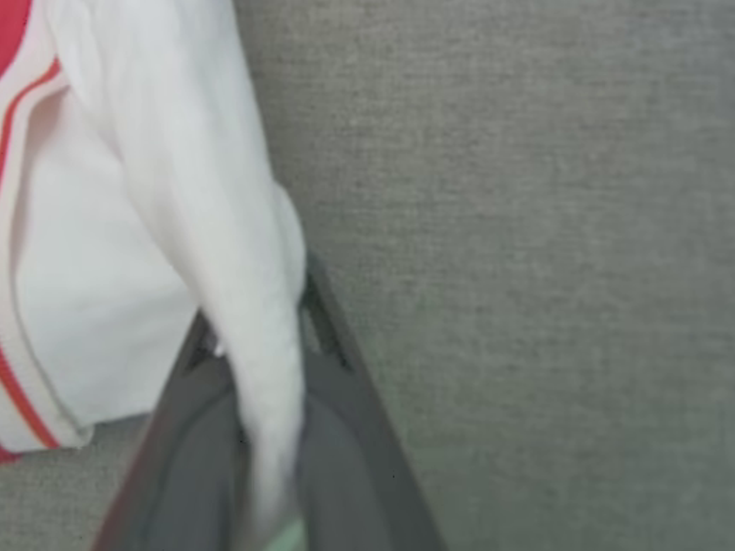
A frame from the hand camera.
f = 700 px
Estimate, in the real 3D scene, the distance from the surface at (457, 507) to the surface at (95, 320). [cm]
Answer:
7.7 cm.
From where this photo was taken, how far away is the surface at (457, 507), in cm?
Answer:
13.6 cm.
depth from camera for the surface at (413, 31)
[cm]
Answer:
15.6 cm.
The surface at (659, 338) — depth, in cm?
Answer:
14.4 cm.
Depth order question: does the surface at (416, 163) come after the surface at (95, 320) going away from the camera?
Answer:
Yes.
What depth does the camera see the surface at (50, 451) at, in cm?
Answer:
14.6 cm.
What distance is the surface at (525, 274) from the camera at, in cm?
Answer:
14.6 cm.
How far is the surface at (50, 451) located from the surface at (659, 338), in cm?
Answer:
12.8 cm.
